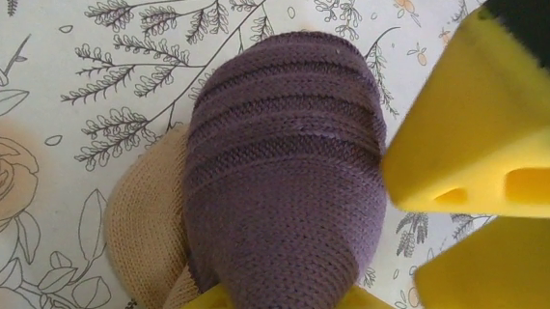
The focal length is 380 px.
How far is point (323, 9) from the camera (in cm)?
19.0
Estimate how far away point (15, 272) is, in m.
0.096
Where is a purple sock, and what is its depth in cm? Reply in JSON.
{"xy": [284, 190], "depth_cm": 8.0}
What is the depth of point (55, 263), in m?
0.101
